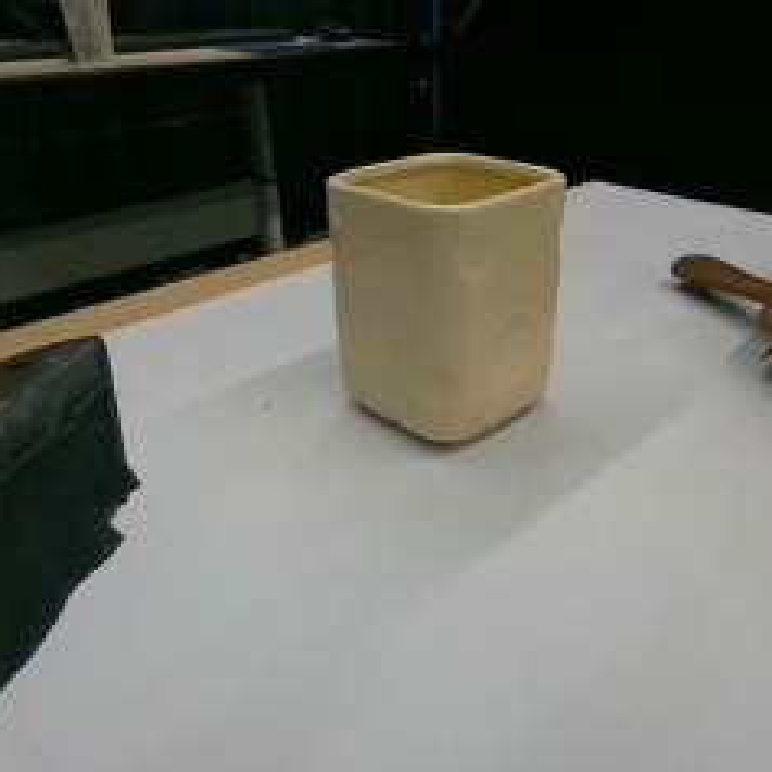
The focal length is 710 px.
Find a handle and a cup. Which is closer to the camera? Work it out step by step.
Handle: pixel (701, 268), depth ≈ 45.2 cm
Cup: pixel (447, 219), depth ≈ 26.0 cm
Compare the depths: 26.0 < 45.2
Closer to the camera: cup
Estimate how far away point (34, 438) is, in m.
0.069
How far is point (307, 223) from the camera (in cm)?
245.7
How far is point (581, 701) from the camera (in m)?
0.205
